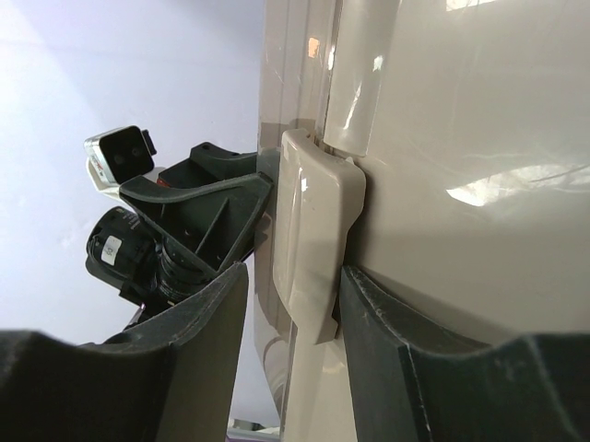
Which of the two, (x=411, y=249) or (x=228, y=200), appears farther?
(x=228, y=200)

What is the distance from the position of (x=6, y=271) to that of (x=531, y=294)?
949 mm

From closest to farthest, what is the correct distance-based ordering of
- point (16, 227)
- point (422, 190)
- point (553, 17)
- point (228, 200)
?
point (553, 17) < point (422, 190) < point (228, 200) < point (16, 227)

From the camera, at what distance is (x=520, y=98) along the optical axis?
0.078 metres

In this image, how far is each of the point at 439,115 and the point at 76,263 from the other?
0.813 metres

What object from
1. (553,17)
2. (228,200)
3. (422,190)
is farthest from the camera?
(228,200)

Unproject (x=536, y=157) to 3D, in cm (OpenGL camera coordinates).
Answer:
(5.2, 1.5, -7.7)

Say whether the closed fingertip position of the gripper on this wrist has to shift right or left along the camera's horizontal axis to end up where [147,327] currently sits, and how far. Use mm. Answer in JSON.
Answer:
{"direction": "left", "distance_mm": 32}

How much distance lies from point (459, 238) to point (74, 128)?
74.0 centimetres

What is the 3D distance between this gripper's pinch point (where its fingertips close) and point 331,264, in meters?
0.018

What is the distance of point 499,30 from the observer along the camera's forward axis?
80 millimetres

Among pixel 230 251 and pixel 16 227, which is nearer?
pixel 230 251

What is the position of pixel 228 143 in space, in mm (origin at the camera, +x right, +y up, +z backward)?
(-120, 146, -645)

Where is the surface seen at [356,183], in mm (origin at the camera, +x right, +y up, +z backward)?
(21, 14, -125)

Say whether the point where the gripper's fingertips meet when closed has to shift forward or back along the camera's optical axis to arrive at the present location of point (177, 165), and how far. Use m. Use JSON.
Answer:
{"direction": "forward", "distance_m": 0.162}

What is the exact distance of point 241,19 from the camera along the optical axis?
1.919 feet

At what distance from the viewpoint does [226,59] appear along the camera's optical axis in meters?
0.605

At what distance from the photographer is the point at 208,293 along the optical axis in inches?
4.20

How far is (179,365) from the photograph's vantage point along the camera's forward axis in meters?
0.064

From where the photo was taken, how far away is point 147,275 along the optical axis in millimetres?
351

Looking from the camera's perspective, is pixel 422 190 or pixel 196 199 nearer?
pixel 422 190

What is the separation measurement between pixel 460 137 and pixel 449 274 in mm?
38

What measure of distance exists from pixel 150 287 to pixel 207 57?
42.6 cm

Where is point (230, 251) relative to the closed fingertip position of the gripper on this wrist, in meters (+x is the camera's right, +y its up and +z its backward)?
(-0.043, 0.001, -0.099)

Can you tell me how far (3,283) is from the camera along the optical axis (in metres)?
0.764

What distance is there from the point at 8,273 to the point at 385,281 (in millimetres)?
900

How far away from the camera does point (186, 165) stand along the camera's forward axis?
315 millimetres
